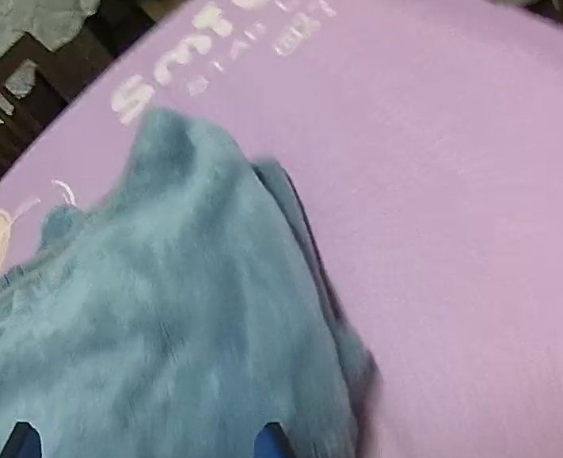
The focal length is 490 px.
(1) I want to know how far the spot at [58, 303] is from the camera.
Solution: It's 229mm away.
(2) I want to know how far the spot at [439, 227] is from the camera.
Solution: It's 197mm away.
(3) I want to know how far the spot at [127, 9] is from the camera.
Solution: It's 1034mm away.
